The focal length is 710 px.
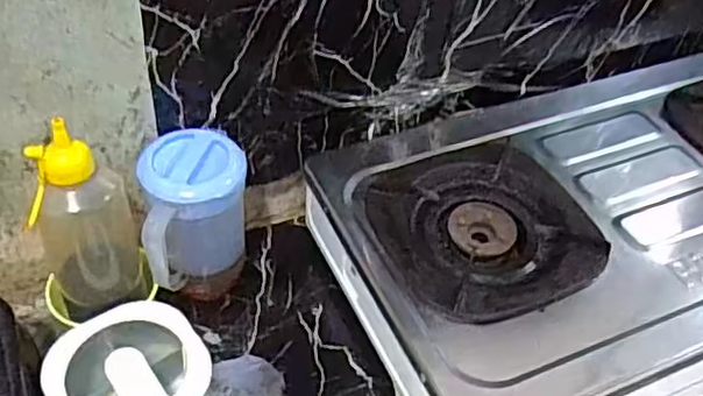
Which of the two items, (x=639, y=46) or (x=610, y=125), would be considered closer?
(x=610, y=125)

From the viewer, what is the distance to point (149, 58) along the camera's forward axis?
66.7cm

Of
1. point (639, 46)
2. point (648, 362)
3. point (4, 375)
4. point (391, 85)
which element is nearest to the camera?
point (4, 375)

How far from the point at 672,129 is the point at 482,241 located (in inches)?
12.28

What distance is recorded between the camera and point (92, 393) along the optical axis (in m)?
0.653

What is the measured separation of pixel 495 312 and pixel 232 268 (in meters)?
0.309

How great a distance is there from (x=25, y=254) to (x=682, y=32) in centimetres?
92.1

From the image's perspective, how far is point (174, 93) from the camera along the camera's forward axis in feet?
2.314

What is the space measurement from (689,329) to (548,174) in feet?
0.718

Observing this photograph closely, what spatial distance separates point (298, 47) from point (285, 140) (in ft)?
0.395

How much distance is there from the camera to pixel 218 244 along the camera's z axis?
0.776 meters

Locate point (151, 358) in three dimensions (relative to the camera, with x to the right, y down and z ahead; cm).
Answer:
(-19.4, 15.6, 68.7)

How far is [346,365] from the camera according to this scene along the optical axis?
764mm

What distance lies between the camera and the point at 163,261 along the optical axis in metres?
0.687

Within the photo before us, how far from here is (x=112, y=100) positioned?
0.679 m

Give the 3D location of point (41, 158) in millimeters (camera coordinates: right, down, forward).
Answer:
(-271, -34, 618)

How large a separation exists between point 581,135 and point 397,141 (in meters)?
0.223

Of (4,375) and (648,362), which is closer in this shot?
(4,375)

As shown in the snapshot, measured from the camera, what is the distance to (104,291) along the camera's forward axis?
724 mm

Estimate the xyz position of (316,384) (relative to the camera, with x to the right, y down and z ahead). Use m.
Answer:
(-0.037, 0.197, 0.745)

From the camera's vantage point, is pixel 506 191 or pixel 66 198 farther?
pixel 506 191

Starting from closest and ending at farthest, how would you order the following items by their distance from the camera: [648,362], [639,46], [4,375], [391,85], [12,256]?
[4,375] → [648,362] → [12,256] → [391,85] → [639,46]

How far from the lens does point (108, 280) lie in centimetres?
71.5
